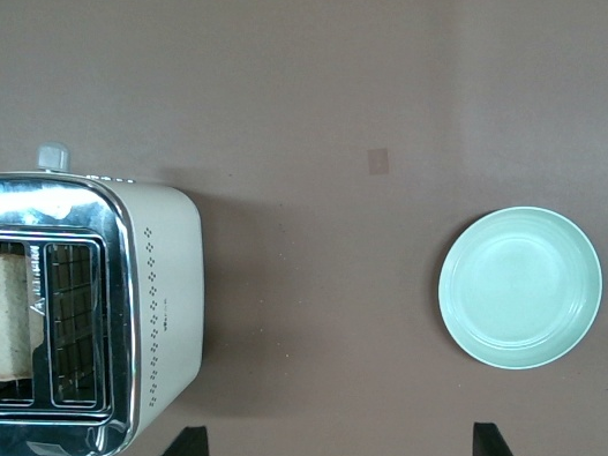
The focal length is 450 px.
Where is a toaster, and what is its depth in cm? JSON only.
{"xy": [103, 258], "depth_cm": 36.1}
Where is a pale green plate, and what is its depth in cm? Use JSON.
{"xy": [520, 277], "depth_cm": 55.2}
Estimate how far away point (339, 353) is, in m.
0.568
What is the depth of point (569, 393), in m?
0.581
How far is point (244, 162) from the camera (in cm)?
53.4
